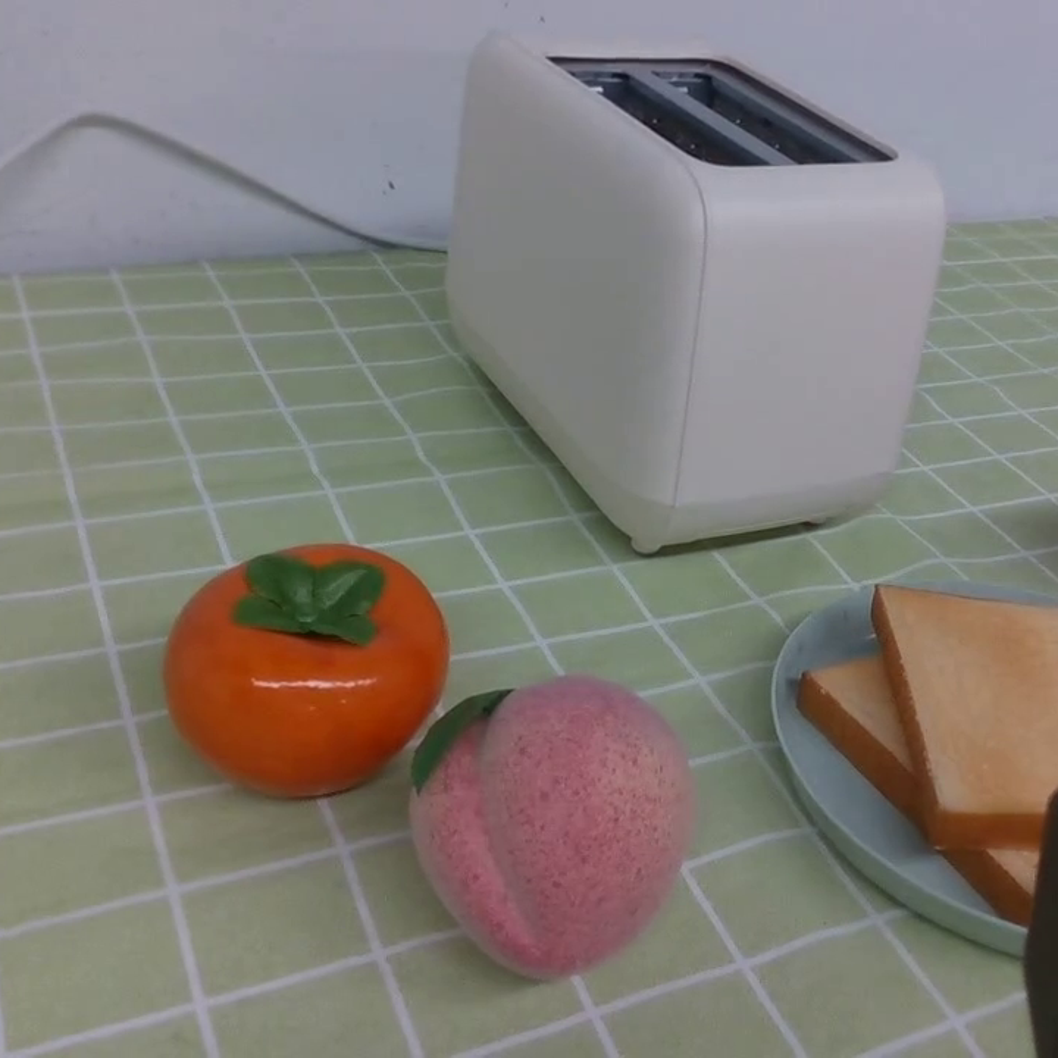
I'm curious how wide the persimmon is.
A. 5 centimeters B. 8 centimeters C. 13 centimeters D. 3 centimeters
B

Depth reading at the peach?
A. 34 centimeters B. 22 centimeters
A

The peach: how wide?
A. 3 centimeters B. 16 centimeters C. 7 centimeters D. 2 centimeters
C

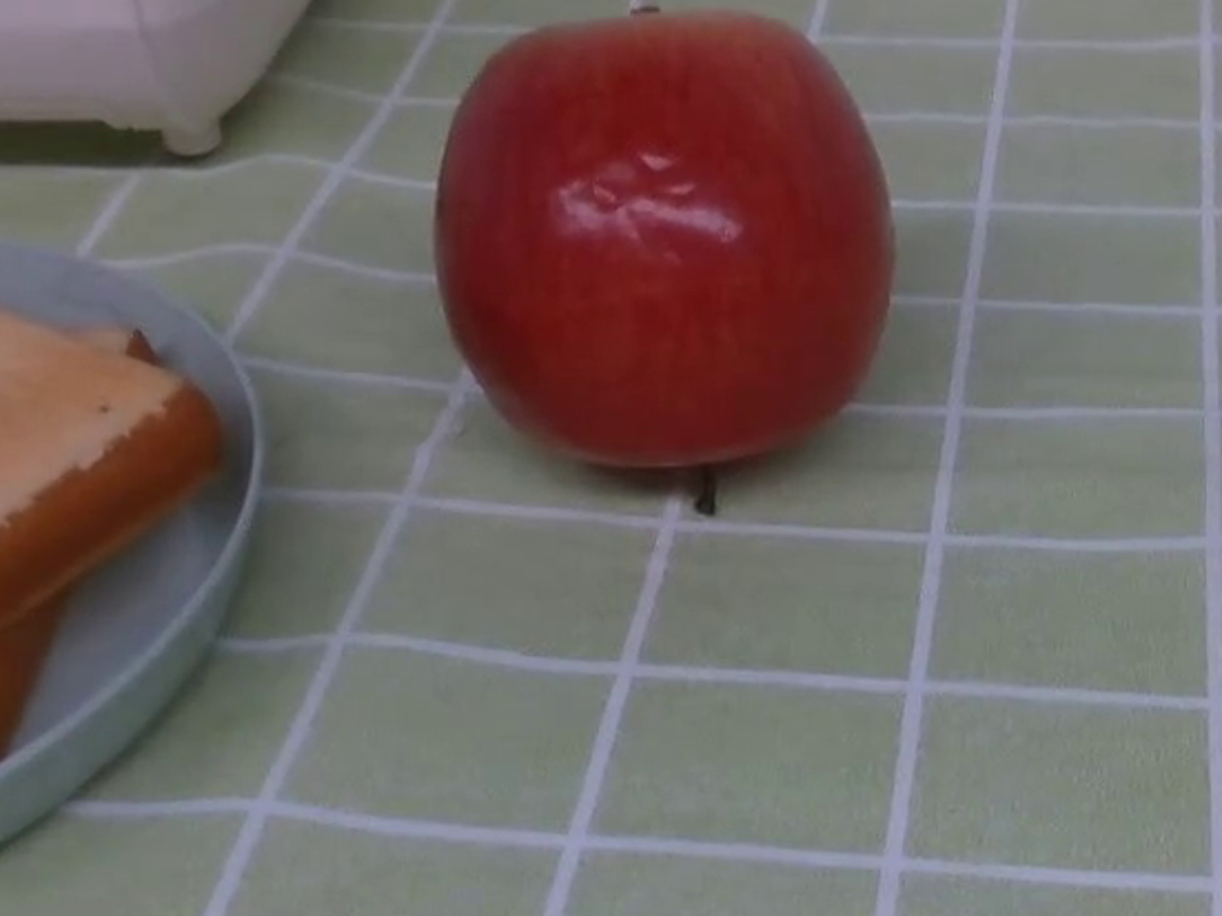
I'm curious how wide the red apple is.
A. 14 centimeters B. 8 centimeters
B

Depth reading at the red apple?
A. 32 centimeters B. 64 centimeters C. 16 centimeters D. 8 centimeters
A

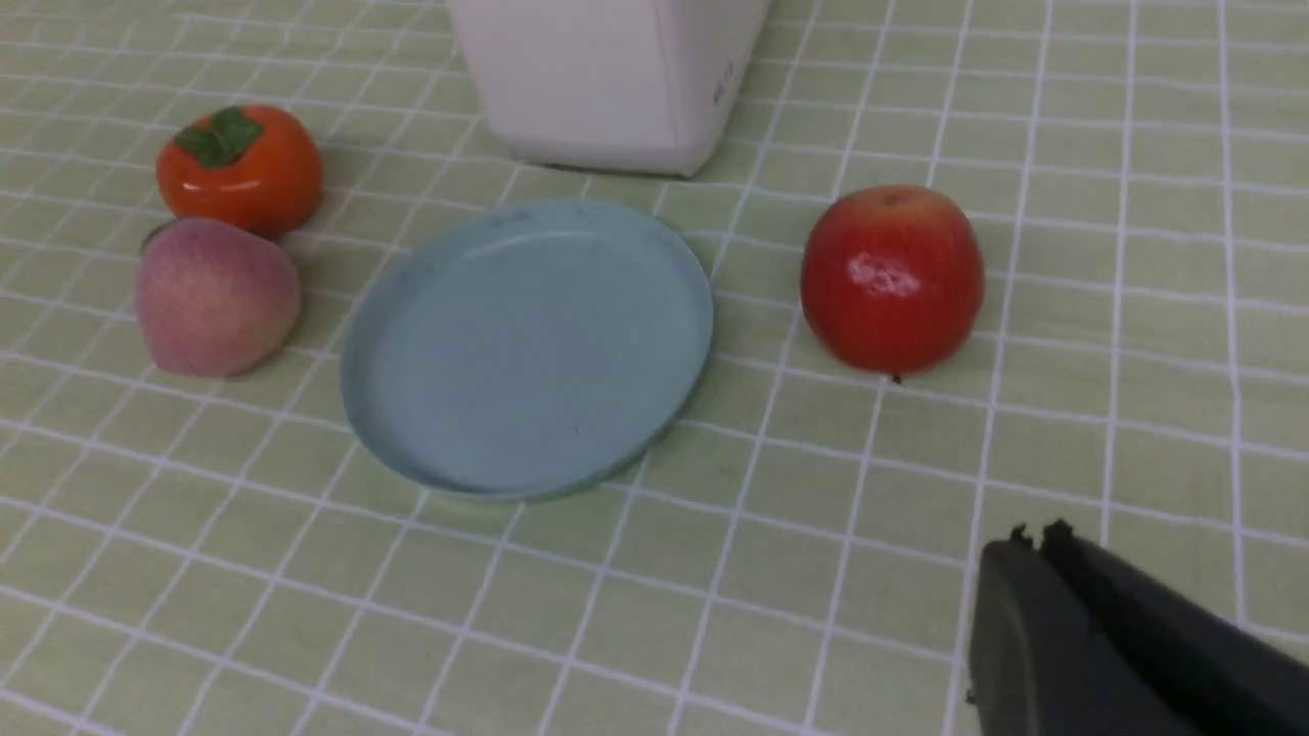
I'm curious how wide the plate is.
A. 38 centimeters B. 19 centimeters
B

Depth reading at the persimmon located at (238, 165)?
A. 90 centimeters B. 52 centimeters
B

